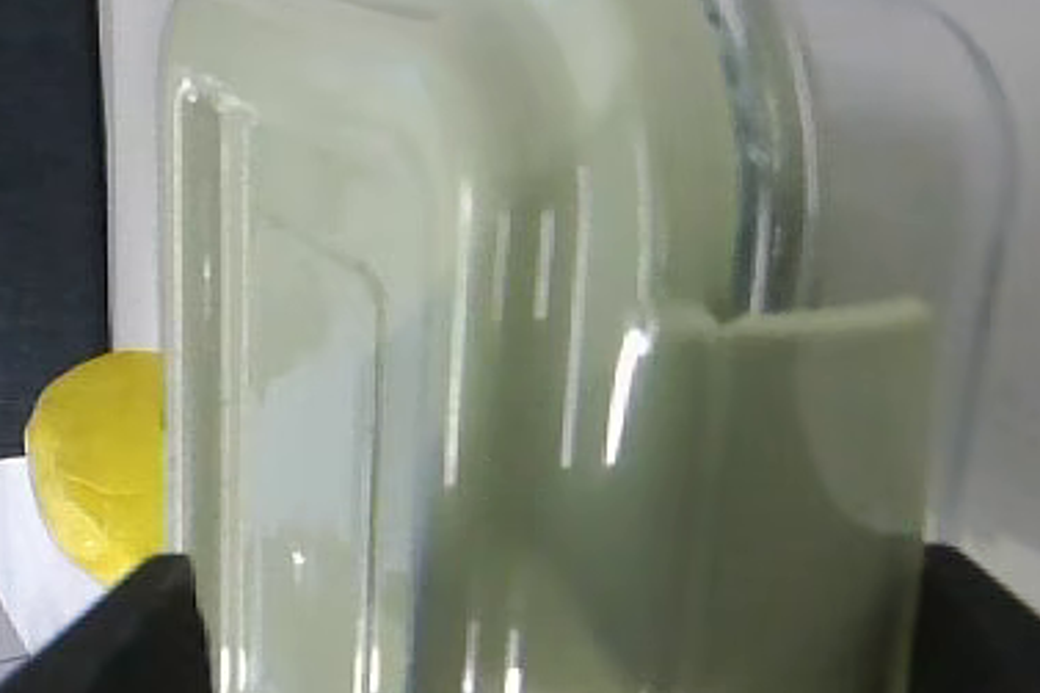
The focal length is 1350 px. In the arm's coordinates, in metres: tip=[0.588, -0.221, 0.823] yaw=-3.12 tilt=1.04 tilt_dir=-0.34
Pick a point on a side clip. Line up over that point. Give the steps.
Side clip: pixel (771, 548)
Spot straight below the gripper: (542, 644)
Error right in the picture ≈ 0.028 m
Error up in the picture ≈ 0.014 m
Picture right, in the arm's axes = (cos(yaw), sin(yaw)) = (cos(-3.12), sin(-3.12)) = (-1.000, -0.022)
Picture up, in the arm's axes = (-sin(yaw), cos(yaw)) = (0.022, -1.000)
Move = error right × picture right + error up × picture up = 0.028 × (-1.000, -0.022) + 0.014 × (0.022, -1.000) = (-0.028, -0.015) m
Target = tip + move = (0.588, -0.221) + (-0.028, -0.015) = (0.560, -0.236) m
Distance to move = √((-0.028)² + (-0.015)²) = 0.032 m
Lined up already (within 0.02 m)? 0.032 ≥ 0.02, so no
